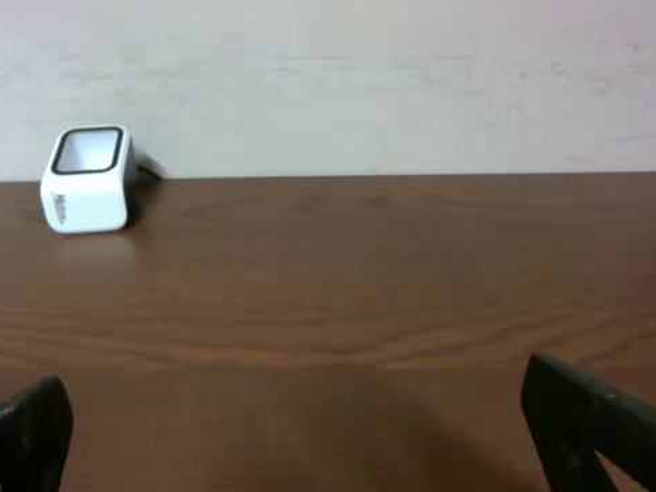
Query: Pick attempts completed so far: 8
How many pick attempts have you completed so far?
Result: 8 pick attempts
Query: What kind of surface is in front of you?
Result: A brown wood-grain surface
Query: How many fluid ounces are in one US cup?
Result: There are 8 fluid ounces in one US cup.
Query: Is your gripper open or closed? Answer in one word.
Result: Open
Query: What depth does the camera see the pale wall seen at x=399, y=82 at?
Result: 52.8 cm.
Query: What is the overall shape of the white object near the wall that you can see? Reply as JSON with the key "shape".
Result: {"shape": "rounded cube"}
